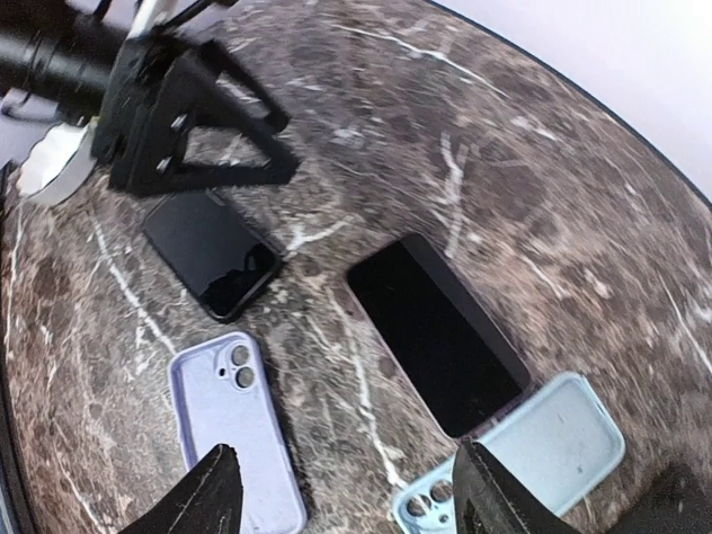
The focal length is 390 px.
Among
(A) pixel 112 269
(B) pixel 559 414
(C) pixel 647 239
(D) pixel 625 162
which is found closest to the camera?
(B) pixel 559 414

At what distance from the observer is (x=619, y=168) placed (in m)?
0.30

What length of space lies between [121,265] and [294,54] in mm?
325

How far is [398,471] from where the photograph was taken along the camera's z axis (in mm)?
225

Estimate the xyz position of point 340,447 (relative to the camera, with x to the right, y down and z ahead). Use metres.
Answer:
(-0.010, 0.120, 0.237)

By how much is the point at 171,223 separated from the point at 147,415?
17.1 centimetres

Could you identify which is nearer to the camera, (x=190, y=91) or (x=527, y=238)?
(x=190, y=91)

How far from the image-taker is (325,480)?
228mm

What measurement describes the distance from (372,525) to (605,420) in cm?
17.0

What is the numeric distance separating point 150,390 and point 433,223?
26.5 centimetres

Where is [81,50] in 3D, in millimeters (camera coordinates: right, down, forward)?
(-138, -111, 140)

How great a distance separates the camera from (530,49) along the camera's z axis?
0.40 meters

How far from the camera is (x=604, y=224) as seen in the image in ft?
0.90

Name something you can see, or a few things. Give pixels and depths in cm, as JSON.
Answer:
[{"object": "bare black phone", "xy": [212, 251], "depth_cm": 30.6}, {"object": "lavender case", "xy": [236, 432], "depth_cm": 24.6}]

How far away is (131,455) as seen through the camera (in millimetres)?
249

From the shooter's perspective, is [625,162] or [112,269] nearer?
[625,162]

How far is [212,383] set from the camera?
0.867 feet

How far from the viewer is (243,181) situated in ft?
0.58
